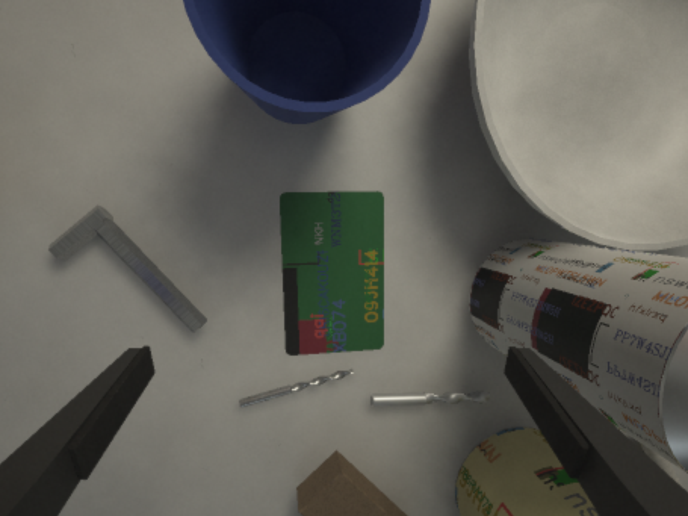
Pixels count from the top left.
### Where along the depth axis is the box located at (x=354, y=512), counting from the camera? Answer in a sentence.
Looking through the camera, the box located at (x=354, y=512) is about 0.21 m away.

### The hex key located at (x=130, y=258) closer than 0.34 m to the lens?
Yes.

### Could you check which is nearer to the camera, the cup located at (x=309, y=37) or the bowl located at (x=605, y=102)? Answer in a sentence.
Comparing the cup located at (x=309, y=37) and the bowl located at (x=605, y=102), the smaller distance from the camera belongs to the cup.

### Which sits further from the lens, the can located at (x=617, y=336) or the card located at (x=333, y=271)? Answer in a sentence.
Of the two, the card located at (x=333, y=271) and the can located at (x=617, y=336), the farther is the card.

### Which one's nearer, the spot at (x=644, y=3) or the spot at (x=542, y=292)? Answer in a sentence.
Looking at the spot at (x=644, y=3) and the spot at (x=542, y=292), what sits nearer the lens is the spot at (x=542, y=292).

